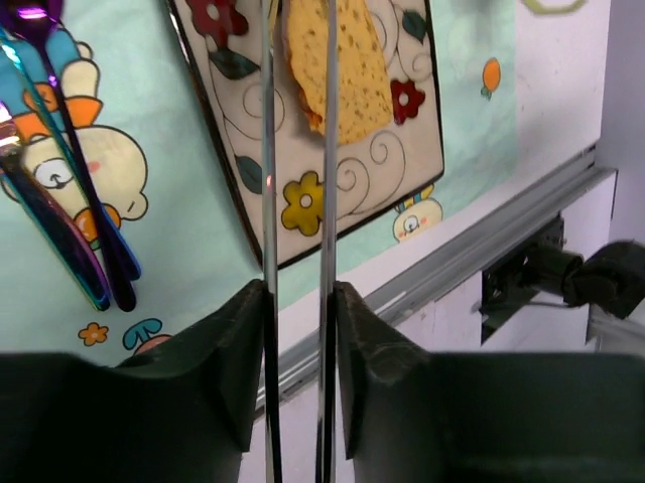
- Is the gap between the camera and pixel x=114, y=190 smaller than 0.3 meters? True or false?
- true
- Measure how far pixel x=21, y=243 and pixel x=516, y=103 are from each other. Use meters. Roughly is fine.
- 0.50 meters
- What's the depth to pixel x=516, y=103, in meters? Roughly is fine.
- 0.46 meters
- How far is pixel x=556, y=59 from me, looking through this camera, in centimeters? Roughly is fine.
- 49 centimeters
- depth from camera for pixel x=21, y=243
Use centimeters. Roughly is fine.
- 21 centimeters
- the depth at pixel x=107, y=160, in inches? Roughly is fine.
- 9 inches
